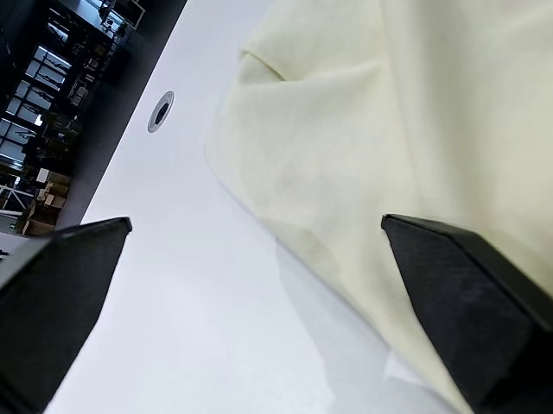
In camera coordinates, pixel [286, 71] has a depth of 19 cm.
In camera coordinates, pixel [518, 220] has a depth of 8 cm.
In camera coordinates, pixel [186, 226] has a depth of 24 cm.
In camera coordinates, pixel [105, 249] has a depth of 9 cm.
